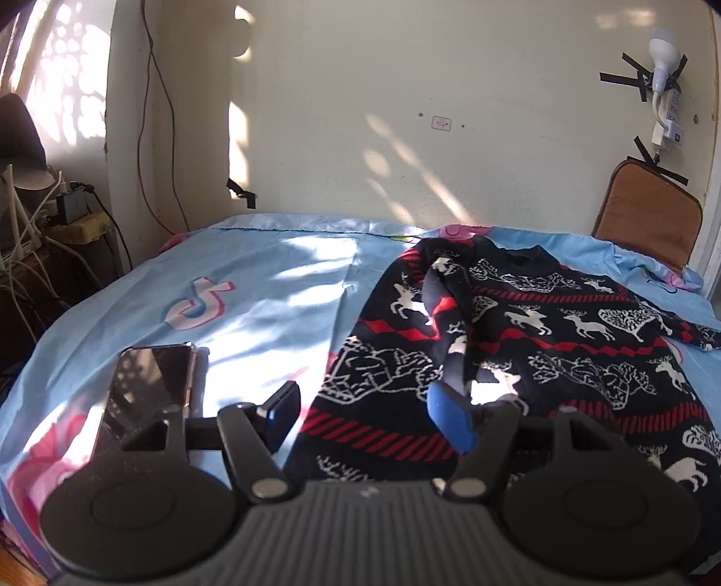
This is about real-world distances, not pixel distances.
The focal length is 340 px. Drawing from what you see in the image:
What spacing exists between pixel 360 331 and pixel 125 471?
0.223 m

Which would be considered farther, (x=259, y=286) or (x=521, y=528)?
(x=259, y=286)

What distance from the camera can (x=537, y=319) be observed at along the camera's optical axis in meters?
0.310

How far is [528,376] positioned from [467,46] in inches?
19.22

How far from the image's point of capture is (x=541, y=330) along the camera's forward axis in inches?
11.48

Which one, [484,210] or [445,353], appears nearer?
[445,353]

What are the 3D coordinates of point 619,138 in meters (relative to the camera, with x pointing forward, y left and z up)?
(0.413, -0.460, 0.314)

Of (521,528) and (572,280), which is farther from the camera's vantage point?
(572,280)

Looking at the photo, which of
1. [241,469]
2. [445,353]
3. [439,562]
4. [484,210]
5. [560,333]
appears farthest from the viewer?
[484,210]

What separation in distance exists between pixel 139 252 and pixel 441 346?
553 millimetres

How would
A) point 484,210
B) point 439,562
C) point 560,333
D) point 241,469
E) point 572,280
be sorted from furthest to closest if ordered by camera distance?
point 484,210 → point 572,280 → point 560,333 → point 241,469 → point 439,562

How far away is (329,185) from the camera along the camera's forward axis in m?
0.526

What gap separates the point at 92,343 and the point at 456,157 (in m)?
0.545

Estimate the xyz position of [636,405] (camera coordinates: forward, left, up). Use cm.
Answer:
(20.3, -22.5, -7.9)

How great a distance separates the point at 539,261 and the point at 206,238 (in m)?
0.494

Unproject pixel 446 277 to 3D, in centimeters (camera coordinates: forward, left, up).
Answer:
(28.0, -6.8, 2.8)

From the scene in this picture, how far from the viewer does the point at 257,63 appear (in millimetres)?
410

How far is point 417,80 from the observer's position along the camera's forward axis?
1.386ft

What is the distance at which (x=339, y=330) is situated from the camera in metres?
0.277

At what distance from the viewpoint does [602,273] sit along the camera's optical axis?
0.459 m

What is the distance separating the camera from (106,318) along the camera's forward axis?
25.3cm

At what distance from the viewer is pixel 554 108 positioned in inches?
16.30

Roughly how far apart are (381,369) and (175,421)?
0.544 ft
